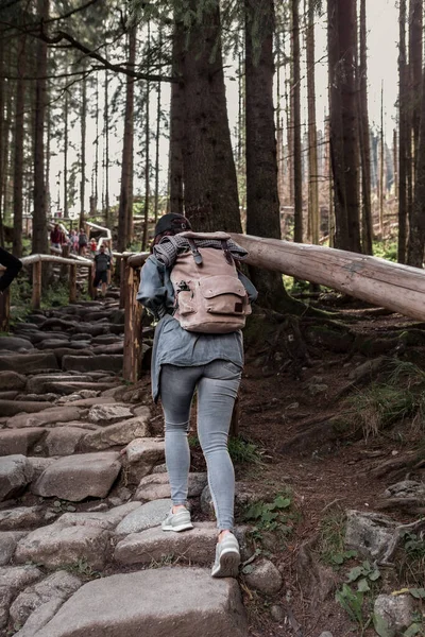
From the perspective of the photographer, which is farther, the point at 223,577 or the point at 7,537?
the point at 7,537

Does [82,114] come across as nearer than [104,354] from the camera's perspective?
No

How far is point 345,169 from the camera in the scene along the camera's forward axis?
1142cm

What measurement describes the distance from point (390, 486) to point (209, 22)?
5.19m

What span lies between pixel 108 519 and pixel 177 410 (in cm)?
91

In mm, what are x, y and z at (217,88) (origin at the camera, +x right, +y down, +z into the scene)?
(52, -2518, 6562)

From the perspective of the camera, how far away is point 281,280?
7152mm

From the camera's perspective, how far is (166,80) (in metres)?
6.96

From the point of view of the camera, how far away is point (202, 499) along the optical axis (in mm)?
3398

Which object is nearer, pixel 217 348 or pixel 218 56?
pixel 217 348

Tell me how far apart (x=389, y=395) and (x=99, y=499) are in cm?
212

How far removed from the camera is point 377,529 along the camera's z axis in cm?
272

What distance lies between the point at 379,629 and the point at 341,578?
11.6 inches

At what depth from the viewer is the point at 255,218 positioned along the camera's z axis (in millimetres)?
7832

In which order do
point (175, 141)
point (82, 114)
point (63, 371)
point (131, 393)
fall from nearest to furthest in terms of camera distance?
point (131, 393)
point (63, 371)
point (175, 141)
point (82, 114)

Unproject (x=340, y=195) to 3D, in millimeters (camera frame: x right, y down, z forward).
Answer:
(2394, -2294, 11211)

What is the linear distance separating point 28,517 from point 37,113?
556 inches

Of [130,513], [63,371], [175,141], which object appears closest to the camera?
[130,513]

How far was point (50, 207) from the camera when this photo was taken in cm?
5006

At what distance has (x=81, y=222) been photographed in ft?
98.8

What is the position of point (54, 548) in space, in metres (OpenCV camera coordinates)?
(-0.83, 1.21, 3.16)

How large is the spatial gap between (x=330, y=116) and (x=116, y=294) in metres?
8.54

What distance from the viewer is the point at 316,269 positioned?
337 centimetres
